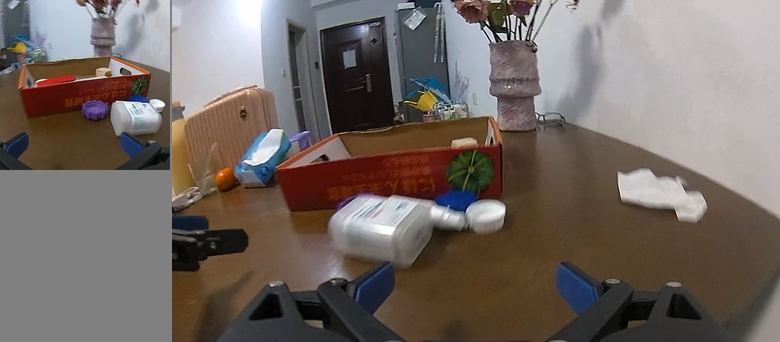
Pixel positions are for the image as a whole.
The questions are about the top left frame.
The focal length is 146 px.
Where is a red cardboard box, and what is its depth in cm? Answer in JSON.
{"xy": [86, 92], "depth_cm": 31.2}
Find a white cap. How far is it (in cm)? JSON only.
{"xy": [157, 104], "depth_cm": 31.0}
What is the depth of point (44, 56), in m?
2.101
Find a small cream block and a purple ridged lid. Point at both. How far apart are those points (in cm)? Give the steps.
Small cream block: pixel (102, 71), depth ≈ 49.1 cm
Purple ridged lid: pixel (94, 109), depth ≈ 29.2 cm
Difference in the image plane ≈ 12.7 cm
Depth difference = 49.1 - 29.2 = 19.9 cm
Distance = √(difference in the image plane² + depth difference²) = √(12.7² + 19.9²) = 23.6 cm
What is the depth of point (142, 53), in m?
0.742
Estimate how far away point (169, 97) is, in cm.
37.4
